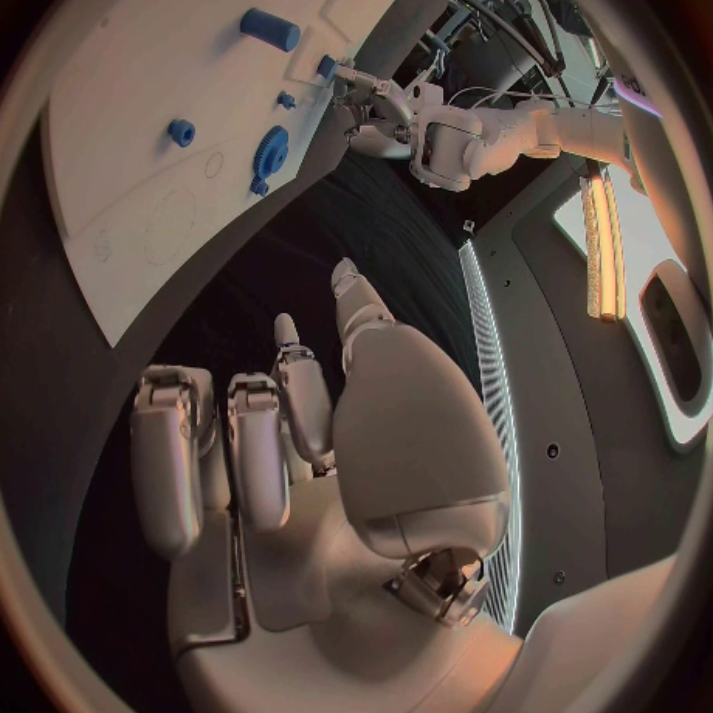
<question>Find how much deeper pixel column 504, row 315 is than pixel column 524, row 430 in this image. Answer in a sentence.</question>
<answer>My estimate is 0.56 m.</answer>
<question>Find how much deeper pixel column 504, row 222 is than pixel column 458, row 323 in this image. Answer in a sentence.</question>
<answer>My estimate is 0.41 m.</answer>
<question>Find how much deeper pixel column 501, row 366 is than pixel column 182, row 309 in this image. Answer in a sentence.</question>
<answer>My estimate is 1.32 m.</answer>
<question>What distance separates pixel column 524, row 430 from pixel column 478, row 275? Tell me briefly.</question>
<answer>Approximately 1.70 m.</answer>
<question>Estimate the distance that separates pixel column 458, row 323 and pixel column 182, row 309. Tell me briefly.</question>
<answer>Estimated: 1.94 m.</answer>
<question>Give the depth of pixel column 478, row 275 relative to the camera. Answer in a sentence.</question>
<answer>Pixel column 478, row 275 sits about 2.32 m away.</answer>
